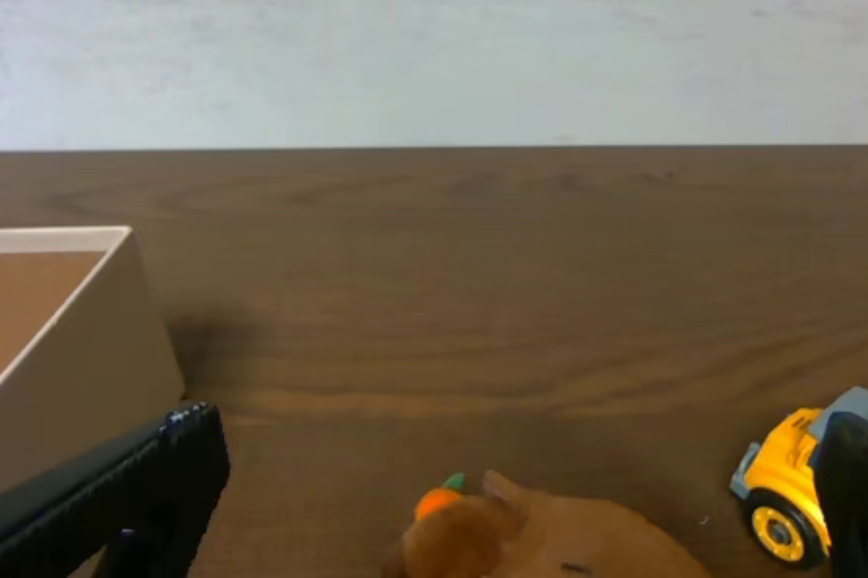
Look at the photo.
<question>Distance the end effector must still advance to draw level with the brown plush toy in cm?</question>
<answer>about 6.6 centimetres</answer>
